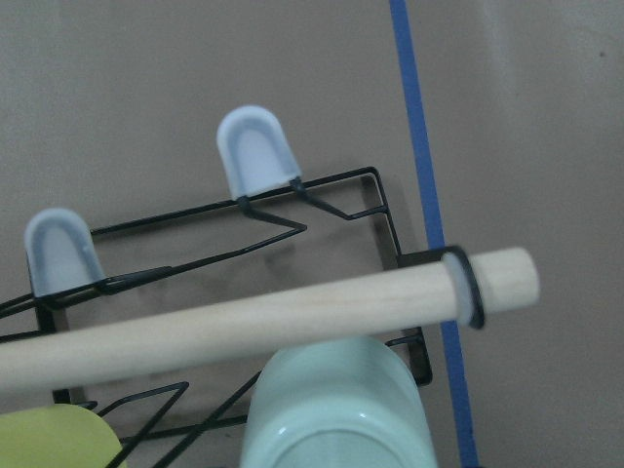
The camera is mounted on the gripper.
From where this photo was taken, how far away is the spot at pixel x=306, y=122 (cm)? The depth is 29.4 centimeters.
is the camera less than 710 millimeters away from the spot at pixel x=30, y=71 Yes
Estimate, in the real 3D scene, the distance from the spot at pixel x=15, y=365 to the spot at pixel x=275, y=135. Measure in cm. I'd say 8.8 centimeters.
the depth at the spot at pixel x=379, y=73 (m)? Roughly 0.292 meters.
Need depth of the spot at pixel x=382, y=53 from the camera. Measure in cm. Around 29.3 centimeters.
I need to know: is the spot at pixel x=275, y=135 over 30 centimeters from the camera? No
